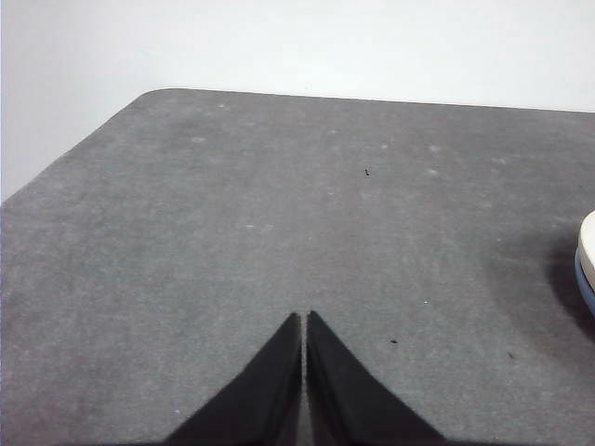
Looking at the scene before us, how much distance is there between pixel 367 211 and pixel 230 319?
7.22 inches

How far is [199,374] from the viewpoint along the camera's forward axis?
0.244 m

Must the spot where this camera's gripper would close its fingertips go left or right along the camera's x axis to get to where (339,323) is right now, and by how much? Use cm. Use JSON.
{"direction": "right", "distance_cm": 2.3}

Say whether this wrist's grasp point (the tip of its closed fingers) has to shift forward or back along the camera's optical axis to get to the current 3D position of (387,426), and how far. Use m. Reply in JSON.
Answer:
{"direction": "back", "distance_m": 0.053}

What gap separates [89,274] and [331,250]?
185 mm

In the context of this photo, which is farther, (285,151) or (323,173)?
(285,151)

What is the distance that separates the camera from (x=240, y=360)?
0.253 meters

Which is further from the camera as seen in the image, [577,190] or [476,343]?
[577,190]

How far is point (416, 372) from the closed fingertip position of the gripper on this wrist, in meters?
0.156

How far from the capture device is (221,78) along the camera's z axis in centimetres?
68.8

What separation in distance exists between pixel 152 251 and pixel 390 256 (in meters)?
0.192

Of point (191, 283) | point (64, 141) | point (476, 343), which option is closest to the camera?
point (476, 343)

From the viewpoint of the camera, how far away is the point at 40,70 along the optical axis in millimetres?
682

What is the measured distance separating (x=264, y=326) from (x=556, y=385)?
0.585ft

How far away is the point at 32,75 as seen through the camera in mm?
687

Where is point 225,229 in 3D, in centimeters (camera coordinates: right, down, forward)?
(-6.9, 0.5, 36.9)

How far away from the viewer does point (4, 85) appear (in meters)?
0.695

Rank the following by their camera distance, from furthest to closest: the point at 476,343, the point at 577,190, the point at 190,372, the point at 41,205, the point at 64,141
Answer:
1. the point at 64,141
2. the point at 577,190
3. the point at 41,205
4. the point at 476,343
5. the point at 190,372

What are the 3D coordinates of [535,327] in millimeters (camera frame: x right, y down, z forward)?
(156, 71, 287)

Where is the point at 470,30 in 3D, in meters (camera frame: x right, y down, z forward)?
(0.252, -0.293, 0.642)

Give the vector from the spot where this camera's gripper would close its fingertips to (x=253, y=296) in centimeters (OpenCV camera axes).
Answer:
(-3.7, 2.3, 17.7)

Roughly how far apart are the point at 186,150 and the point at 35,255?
21.9 cm

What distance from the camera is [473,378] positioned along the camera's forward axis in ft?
0.821

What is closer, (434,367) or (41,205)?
(434,367)

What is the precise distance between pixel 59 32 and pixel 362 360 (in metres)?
0.687

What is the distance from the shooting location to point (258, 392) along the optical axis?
80mm

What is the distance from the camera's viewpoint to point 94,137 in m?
0.522
